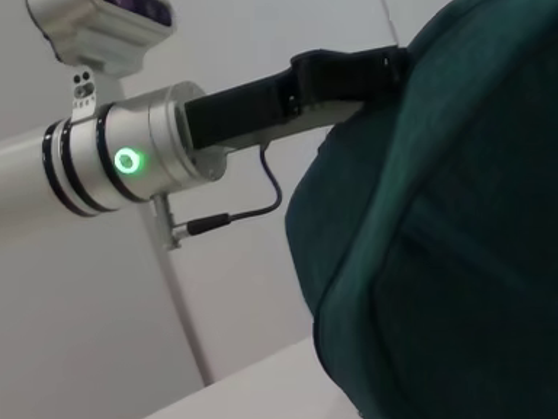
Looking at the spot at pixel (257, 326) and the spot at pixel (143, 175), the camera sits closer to the spot at pixel (143, 175).
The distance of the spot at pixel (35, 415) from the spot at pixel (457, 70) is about 1.111 m.
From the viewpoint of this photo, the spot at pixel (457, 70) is 0.345 m away.
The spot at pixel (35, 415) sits 1.314 m from the camera.
